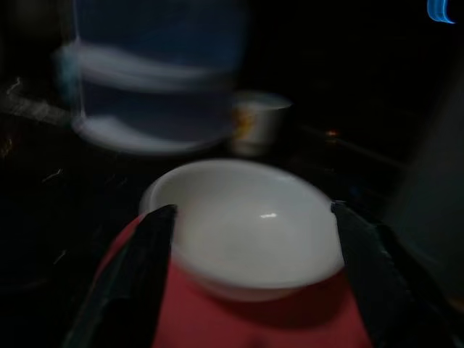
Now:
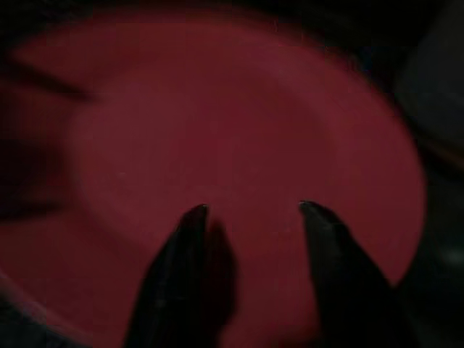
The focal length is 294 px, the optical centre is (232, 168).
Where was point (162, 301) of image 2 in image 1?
on the gripper
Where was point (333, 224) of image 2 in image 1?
on the gripper
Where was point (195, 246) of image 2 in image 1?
on the gripper
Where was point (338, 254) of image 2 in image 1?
on the gripper
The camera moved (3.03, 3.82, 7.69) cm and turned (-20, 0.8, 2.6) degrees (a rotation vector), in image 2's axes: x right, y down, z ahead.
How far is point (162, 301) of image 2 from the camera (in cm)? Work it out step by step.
In image 1: it moves with the camera, so can't triangulate
Depth ≈ 6.8 cm
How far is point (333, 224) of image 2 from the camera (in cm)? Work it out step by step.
In image 1: it moves with the camera, so can't triangulate
Depth ≈ 9.1 cm
